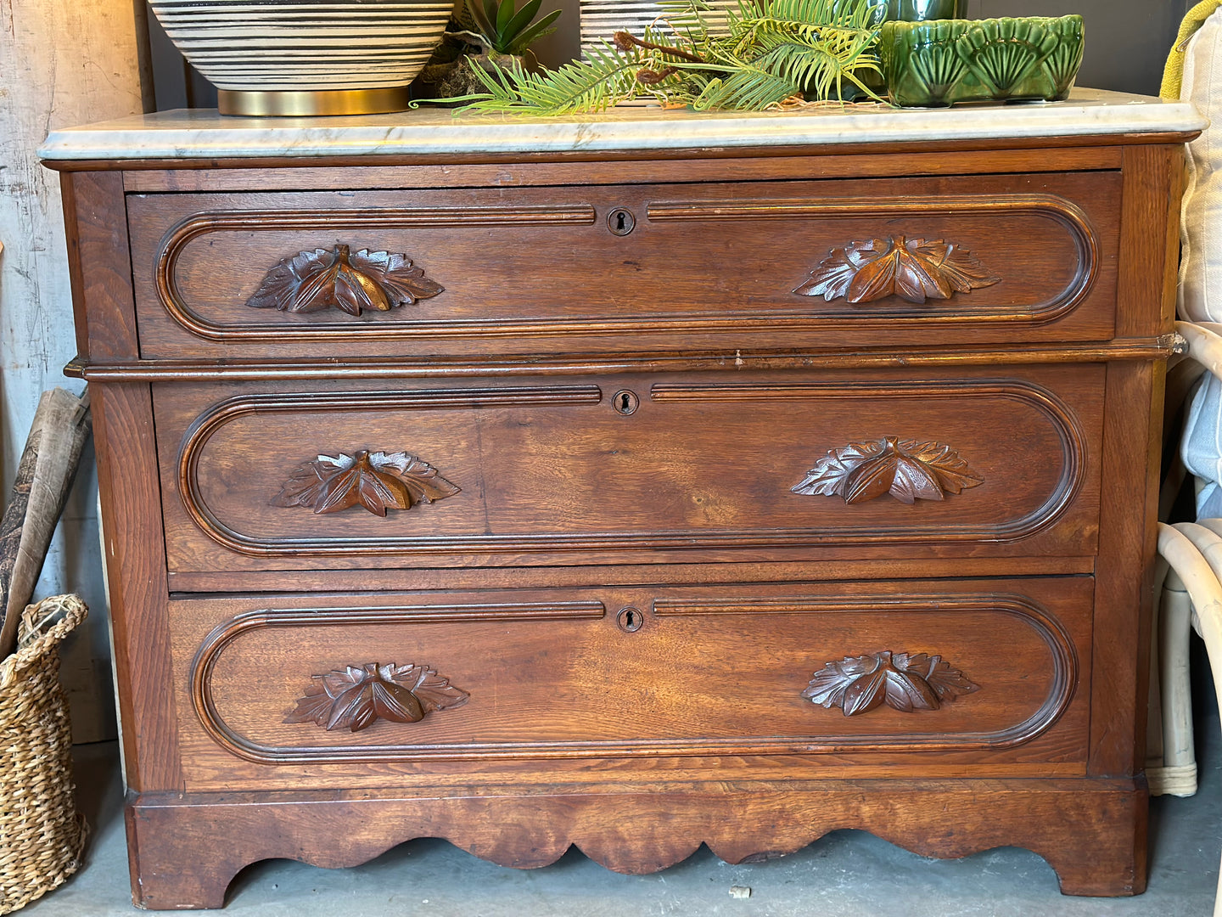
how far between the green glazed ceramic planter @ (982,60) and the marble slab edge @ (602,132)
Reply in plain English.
They're about 36 cm apart.

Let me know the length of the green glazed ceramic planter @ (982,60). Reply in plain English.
I'd guess 18 cm.

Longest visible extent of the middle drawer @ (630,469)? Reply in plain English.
Approximately 87 cm.

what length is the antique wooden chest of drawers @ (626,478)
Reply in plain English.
Estimated 98 cm.

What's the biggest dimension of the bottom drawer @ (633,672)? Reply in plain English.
88 cm end to end.

